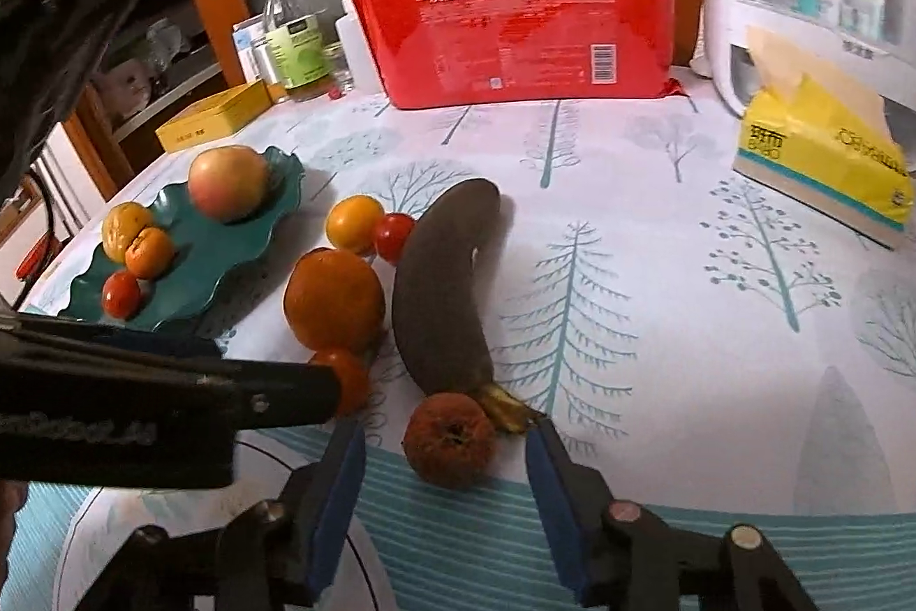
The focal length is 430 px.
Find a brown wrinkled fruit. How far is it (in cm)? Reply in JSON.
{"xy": [450, 441], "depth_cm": 13.1}
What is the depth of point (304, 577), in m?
0.062
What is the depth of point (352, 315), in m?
0.172
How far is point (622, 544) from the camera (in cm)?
6.8
